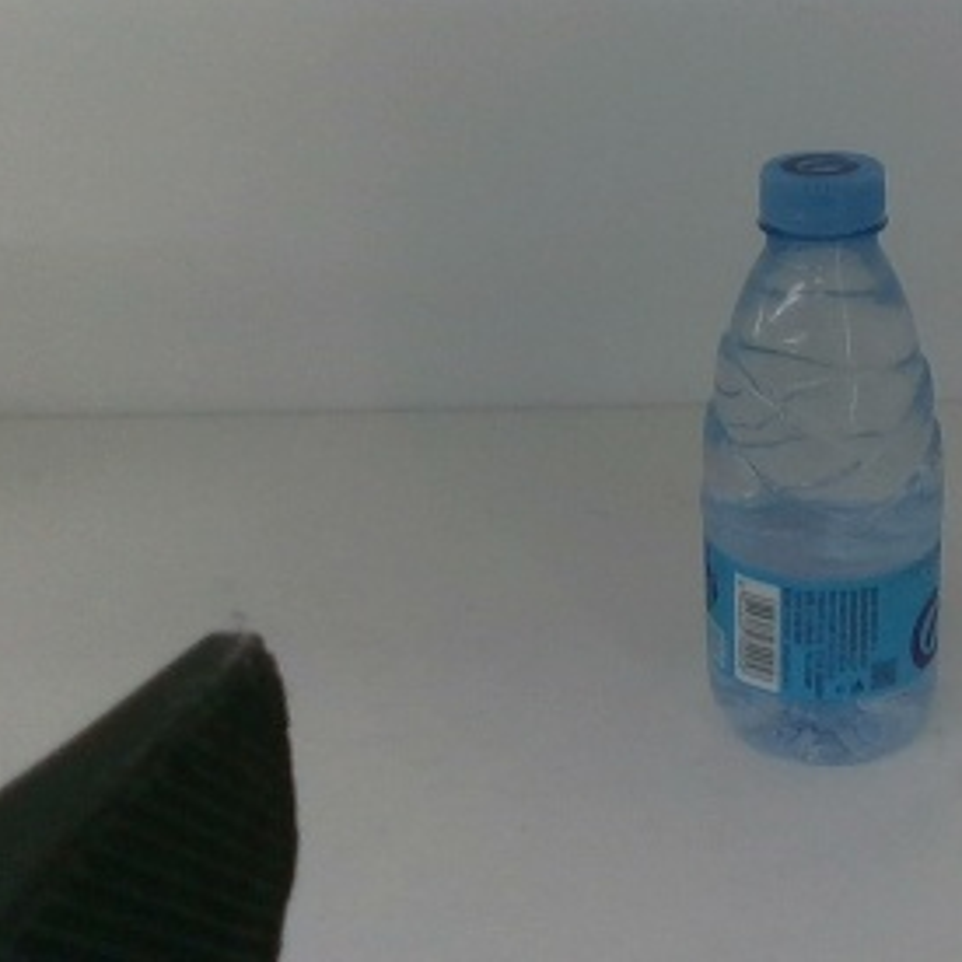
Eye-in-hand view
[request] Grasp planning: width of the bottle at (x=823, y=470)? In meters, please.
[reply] 0.060
